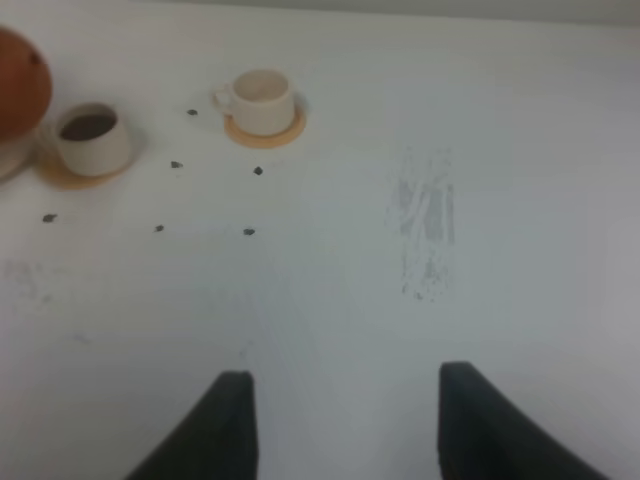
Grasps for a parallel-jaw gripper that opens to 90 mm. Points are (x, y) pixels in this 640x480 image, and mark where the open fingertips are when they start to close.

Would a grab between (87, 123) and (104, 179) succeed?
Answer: Yes

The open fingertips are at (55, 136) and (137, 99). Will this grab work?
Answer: No

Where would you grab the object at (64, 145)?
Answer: [[48, 163], [142, 136]]

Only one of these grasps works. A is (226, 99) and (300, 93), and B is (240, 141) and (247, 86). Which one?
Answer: B

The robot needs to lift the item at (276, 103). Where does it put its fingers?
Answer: [[208, 101], [297, 119]]

